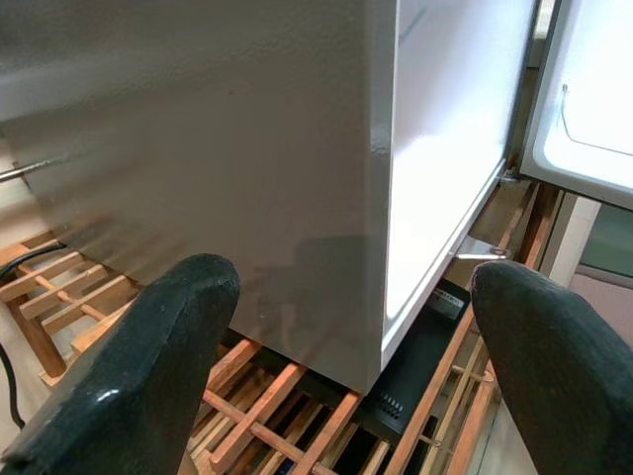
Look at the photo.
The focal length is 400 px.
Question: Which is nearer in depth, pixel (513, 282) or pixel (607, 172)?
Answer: Pixel (513, 282).

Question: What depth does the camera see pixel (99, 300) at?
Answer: 37.8 cm.

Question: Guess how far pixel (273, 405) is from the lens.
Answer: 28.8 cm.

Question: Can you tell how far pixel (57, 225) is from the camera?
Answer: 43.3 cm.

